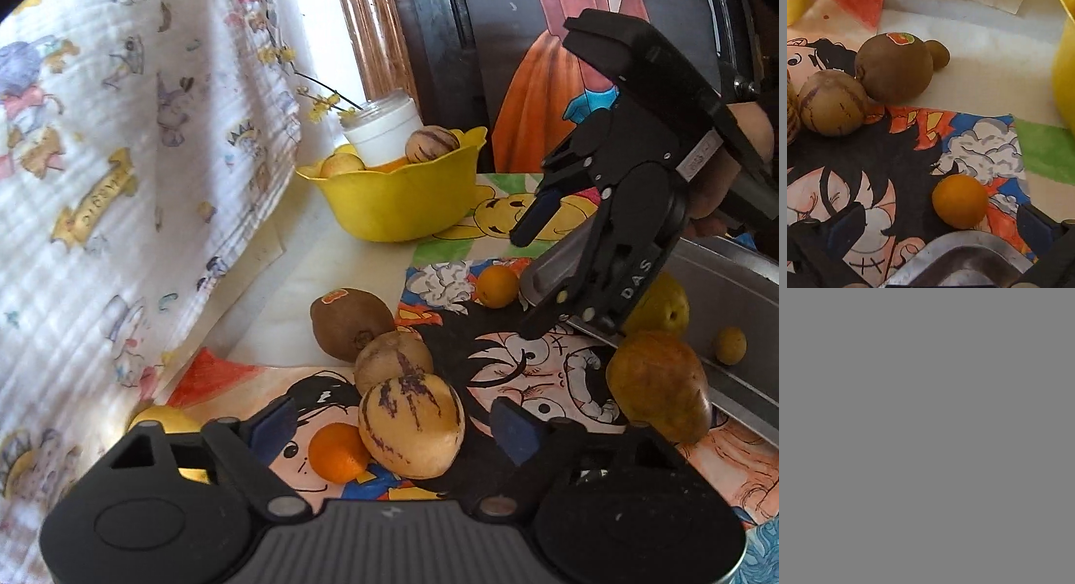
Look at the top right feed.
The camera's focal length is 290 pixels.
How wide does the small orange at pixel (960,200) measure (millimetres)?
36

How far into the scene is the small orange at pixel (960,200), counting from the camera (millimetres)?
168

